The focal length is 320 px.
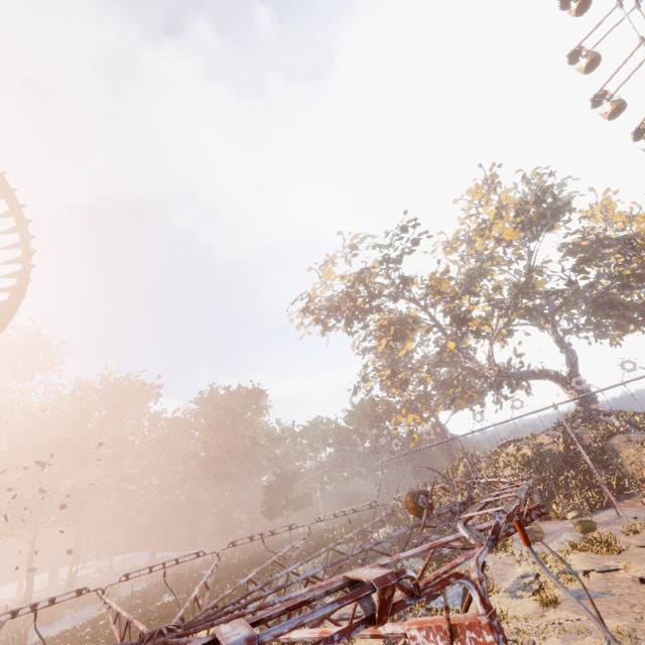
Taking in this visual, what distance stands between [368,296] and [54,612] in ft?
152

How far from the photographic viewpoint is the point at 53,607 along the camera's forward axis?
38.4m

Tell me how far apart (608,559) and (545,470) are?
41.4ft

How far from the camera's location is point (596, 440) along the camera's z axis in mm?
24875

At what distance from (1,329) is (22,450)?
4283cm

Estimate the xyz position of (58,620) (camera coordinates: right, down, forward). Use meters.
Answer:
(-27.43, 30.99, 33.56)

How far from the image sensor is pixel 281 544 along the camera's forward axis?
42844 millimetres

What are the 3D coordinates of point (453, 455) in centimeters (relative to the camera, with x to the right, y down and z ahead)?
(2195, 2229, 5425)

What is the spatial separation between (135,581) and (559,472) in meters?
63.3

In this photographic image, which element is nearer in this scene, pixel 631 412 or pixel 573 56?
pixel 631 412

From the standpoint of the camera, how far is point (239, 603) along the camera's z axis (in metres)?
4.90

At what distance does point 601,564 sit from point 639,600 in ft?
11.4

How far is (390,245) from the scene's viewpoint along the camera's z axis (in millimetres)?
29141

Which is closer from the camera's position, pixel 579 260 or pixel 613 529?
pixel 613 529

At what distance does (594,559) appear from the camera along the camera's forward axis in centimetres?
1286

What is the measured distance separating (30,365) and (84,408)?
1193cm

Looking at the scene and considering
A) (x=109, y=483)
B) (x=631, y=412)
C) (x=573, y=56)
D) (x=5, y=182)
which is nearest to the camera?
(x=5, y=182)

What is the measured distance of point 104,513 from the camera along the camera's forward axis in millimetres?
75375

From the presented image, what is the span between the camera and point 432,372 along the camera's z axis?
51531 millimetres

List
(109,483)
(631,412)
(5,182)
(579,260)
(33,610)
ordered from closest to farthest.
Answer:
(33,610) → (5,182) → (631,412) → (579,260) → (109,483)

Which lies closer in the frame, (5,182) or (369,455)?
(5,182)

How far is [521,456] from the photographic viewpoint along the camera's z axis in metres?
26.5

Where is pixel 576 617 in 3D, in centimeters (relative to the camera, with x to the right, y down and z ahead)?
(729, 844, 923)
